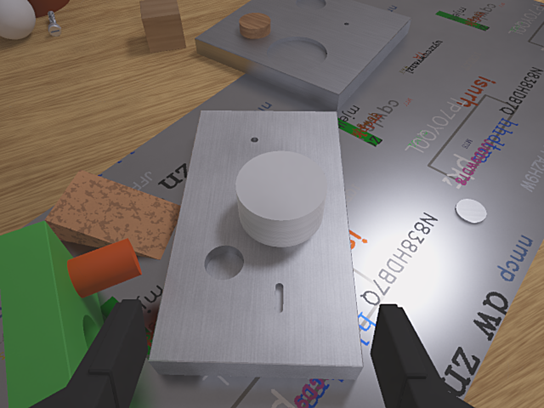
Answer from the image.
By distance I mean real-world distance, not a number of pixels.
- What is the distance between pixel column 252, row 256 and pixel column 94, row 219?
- Approximately 10.0 cm.
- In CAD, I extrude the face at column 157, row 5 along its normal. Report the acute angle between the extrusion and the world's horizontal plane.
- Approximately 90 degrees.
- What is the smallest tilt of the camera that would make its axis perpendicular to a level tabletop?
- Approximately 38 degrees.
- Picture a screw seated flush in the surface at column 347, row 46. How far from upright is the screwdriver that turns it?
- Approximately 0 degrees.
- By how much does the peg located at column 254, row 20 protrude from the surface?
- Approximately 0.9 cm.
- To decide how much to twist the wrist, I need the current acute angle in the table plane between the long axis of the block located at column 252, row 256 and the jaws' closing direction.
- Approximately 89 degrees.
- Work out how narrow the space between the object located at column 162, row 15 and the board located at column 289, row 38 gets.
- Approximately 1.4 cm.
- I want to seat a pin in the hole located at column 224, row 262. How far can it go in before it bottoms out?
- Approximately 0.8 cm.
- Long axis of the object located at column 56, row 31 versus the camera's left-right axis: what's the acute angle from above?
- Approximately 66 degrees.
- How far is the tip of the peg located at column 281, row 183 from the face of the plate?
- Approximately 2.5 cm.
